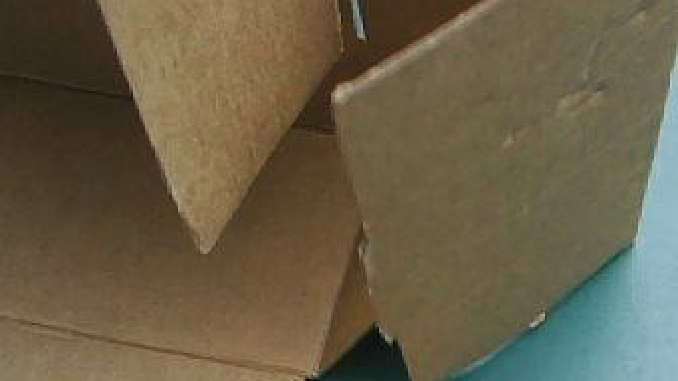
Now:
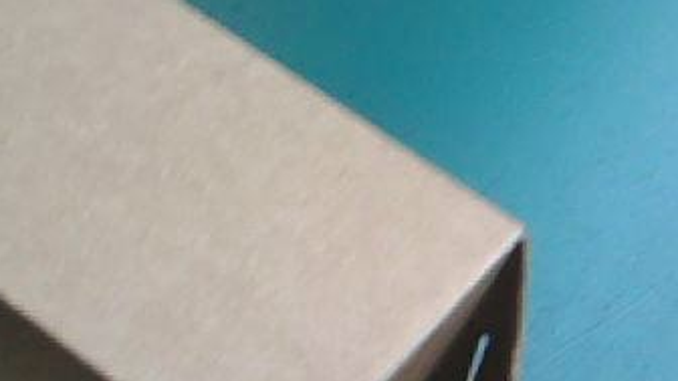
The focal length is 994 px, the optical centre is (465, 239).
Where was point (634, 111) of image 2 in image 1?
out of view
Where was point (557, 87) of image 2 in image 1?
out of view
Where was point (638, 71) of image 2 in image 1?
out of view
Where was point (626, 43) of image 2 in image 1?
out of view
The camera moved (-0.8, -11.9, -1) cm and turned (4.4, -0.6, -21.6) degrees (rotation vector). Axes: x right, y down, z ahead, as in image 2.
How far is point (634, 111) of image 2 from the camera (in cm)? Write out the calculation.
Same point in image 1: out of view, so can't triangulate
Estimated depth ~ 49.7 cm
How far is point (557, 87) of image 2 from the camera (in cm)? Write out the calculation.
Same point in image 1: out of view, so can't triangulate
Estimated depth ~ 49.8 cm
